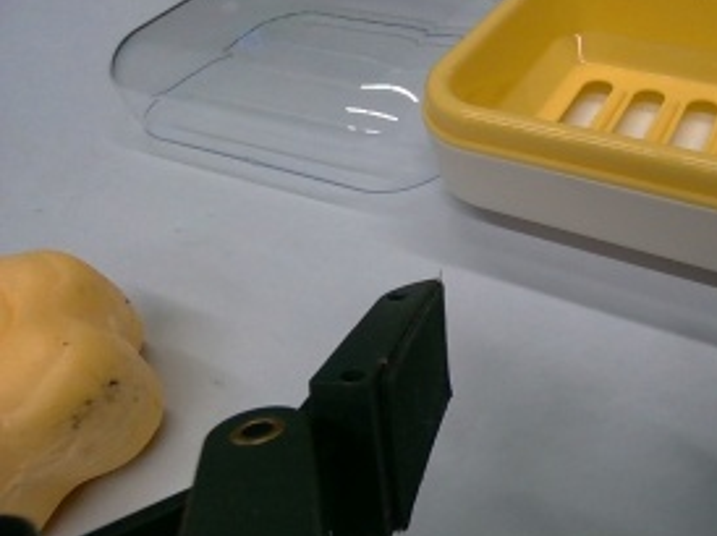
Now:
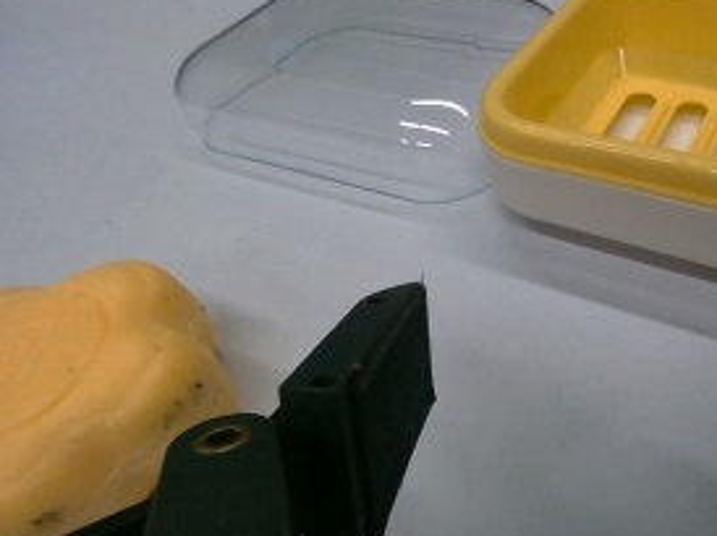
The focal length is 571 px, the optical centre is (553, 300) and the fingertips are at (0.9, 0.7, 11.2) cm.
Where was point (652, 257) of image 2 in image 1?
[605, 248]
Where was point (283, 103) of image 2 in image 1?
[230, 88]
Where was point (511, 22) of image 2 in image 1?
[462, 6]
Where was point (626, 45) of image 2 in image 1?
[583, 31]
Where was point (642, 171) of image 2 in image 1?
[597, 159]
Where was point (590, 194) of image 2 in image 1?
[538, 182]
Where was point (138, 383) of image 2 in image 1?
[41, 380]
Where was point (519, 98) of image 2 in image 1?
[468, 84]
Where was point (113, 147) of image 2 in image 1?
[45, 133]
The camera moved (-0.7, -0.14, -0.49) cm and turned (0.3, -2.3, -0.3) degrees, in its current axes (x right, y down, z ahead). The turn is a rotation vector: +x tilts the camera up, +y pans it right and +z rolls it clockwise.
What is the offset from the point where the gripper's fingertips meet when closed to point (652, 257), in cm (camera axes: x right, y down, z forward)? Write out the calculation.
In image 1: (605, 248)
Lens distortion: small
With the camera's turn undone = (605, 248) rotated by (-0.3, 2.3, 0.3) degrees = (628, 251)
Disparity in x = 628 - 652 = -24 px
Pixels from centre = 628 - 553 = 75 px
Depth = (focal length * move right - pixels from centre * move ahead) / disparity = (571 * (-0.7) - 75 * (-0.49)) / (-24) = (-399.7 - (-36.75)) / (-24) = -362.95 / (-24) = 15.1 cm
Right of the camera = (x - centre x) * depth / focal length = (652 - 553) * 15.1 / 571 = 2.6 cm
Down from the camera = (y - centre y) * depth / focal length = (257 - 300) * 15.1 / 571 = -1.1 cm
From the fingertips = (right, down, depth) - fingertips = (2.6, -1.1, 15.1) - (0.9, 0.7, 11.2) = (1.7, -1.8, 3.9) cm
Between the fingers? no
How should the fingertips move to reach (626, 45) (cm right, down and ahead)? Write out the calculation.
In image 1: (583, 31)
Lens distortion: small
With the camera's turn undone = (583, 31) rotated by (-0.3, 2.3, 0.3) degrees = (607, 34)
Disparity in x = 607 - 626 = -19 px
Pixels from centre = 607 - 553 = 54 px
Depth = (focal length * move right - pixels from centre * move ahead) / disparity = (571 * (-0.7) - 54 * (-0.49)) / (-19) = (-399.7 - (-26.46)) / (-19) = -373.24 / (-19) = 19.6 cm
Right of the camera = (x - centre x) * depth / focal length = (626 - 553) * 19.6 / 571 = 2.5 cm
Down from the camera = (y - centre y) * depth / focal length = (45 - 300) * 19.6 / 571 = -8.8 cm
From the fingertips = (right, down, depth) - fingertips = (2.5, -8.8, 19.6) - (0.9, 0.7, 11.2) = (1.6, -9.5, 8.4) cm
Between the fingers? no
